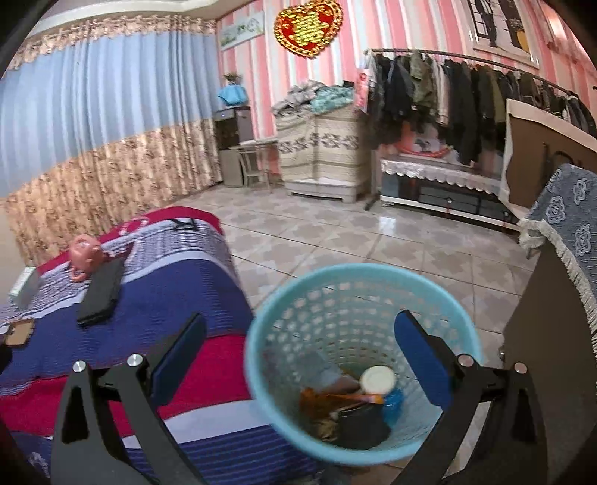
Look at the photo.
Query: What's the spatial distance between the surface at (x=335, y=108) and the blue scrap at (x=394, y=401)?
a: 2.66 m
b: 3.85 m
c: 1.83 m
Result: c
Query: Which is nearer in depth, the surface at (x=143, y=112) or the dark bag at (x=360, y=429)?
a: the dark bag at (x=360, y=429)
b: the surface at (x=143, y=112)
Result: a
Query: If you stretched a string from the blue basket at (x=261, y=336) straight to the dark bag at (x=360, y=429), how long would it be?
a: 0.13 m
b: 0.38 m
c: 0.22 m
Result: c
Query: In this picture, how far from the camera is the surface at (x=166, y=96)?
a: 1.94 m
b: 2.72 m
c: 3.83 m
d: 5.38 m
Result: a
